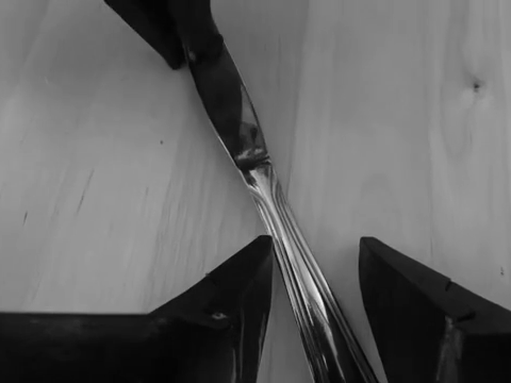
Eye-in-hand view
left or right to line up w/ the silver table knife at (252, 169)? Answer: left
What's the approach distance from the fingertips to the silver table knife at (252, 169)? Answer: 1.7 cm
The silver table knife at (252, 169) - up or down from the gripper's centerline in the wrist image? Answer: up
